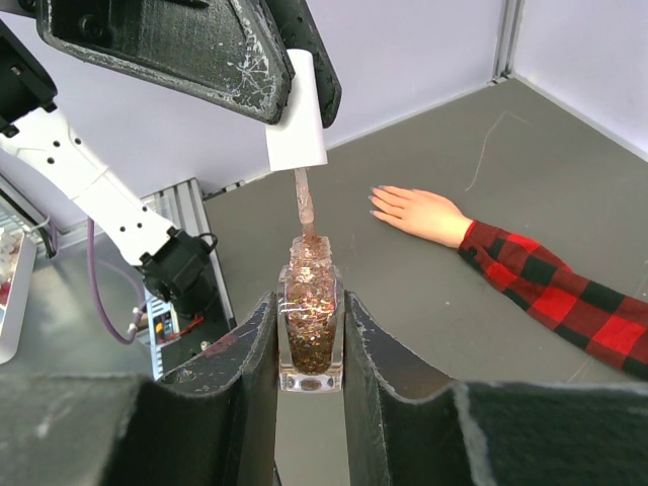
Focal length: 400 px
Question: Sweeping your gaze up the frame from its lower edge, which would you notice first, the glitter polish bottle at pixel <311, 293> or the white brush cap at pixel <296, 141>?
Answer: the glitter polish bottle

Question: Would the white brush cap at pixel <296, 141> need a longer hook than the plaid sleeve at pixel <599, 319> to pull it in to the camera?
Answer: no

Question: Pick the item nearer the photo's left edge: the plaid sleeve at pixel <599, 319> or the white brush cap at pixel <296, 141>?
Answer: the white brush cap

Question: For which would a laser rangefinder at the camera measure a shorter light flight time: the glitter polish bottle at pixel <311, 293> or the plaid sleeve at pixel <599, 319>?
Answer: the glitter polish bottle

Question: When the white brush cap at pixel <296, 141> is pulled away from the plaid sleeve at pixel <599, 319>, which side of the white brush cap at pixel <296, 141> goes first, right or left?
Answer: left

